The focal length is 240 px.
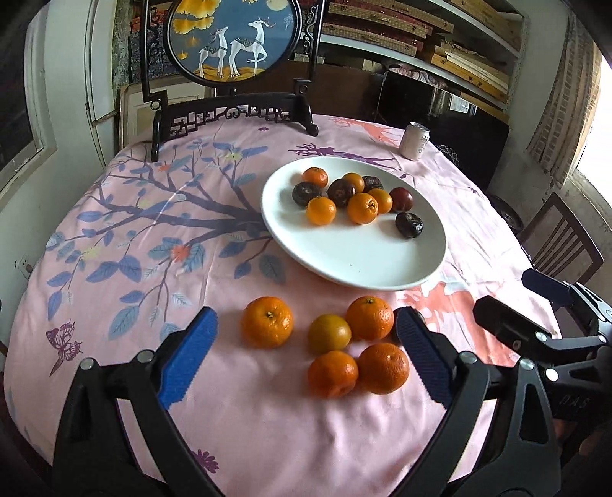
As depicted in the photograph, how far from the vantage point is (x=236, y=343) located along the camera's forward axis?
0.620ft

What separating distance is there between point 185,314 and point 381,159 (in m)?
0.476

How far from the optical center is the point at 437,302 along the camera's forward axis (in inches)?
9.71

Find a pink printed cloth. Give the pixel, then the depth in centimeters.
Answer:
(153, 237), 25.5 centimeters

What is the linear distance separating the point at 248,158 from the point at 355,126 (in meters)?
0.394

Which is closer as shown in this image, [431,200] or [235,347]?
[235,347]

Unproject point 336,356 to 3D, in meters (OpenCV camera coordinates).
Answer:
(0.023, 0.087, 0.164)

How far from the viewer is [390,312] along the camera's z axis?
199 mm

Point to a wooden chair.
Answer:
[562, 245]

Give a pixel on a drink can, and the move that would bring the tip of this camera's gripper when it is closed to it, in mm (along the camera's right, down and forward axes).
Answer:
[414,140], offset (262, -281, 359)

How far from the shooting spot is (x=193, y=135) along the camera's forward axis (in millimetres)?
458

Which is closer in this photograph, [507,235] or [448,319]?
[448,319]

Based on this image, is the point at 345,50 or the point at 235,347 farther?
the point at 345,50

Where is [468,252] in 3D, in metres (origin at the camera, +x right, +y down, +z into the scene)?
(0.262, 0.016, 0.314)

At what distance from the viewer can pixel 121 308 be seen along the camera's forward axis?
0.600 feet

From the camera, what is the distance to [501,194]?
1.184 m

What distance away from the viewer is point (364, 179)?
354 millimetres

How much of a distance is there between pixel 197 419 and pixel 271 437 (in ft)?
0.200

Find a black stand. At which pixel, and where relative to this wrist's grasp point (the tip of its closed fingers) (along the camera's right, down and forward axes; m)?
(233, 50), offset (-0.153, -0.442, 0.226)

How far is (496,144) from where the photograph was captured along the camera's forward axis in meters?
1.071

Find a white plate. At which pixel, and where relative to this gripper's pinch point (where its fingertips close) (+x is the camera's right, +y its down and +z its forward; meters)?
(356, 264), offset (0.057, -0.010, 0.134)

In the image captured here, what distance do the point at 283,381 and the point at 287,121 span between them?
0.578 m
